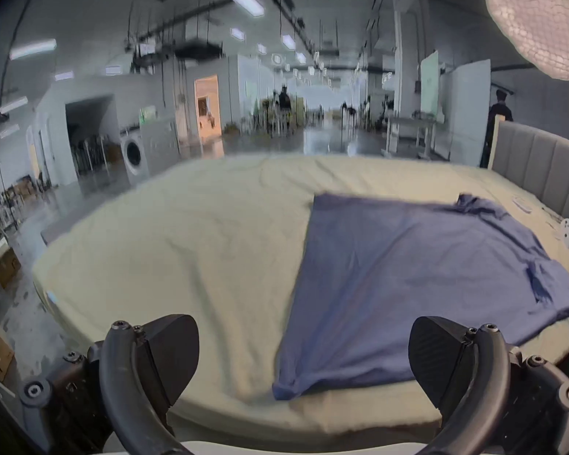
How far from the camera would you say point (240, 165) is, in cm? roughly 94.4 cm
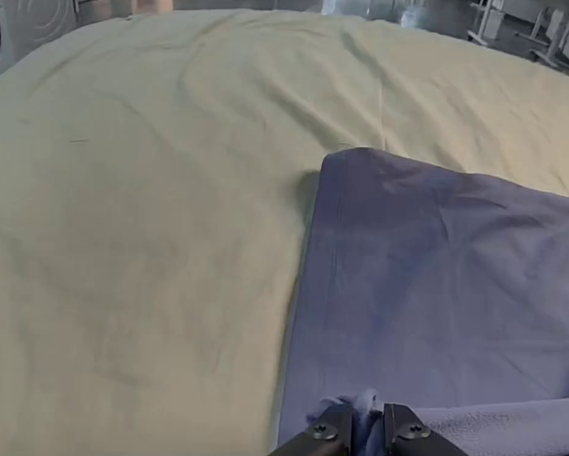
How far from the camera would you say point (424, 238) is, in cm? roughly 21.1 cm
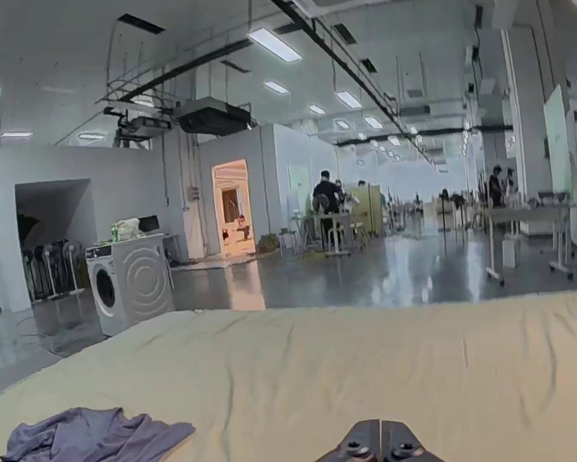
How far from the camera would you say point (559, 425) is, in cm? roughly 34.7 cm
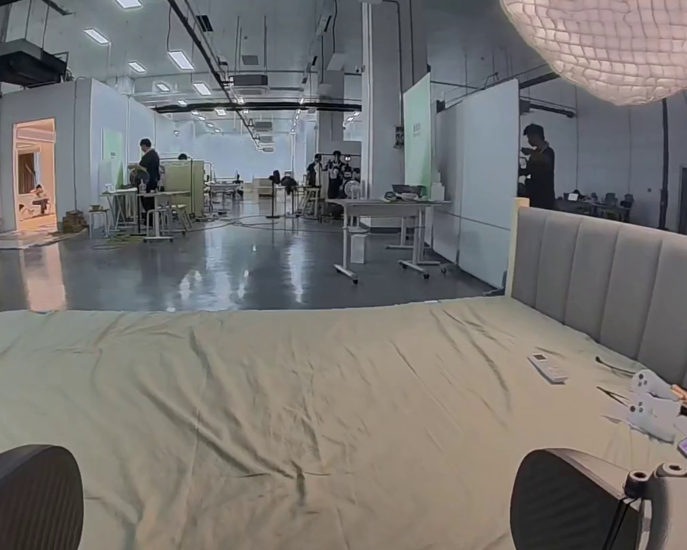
How far from the camera would you say point (316, 404) is, in cm? roughly 72.5 cm
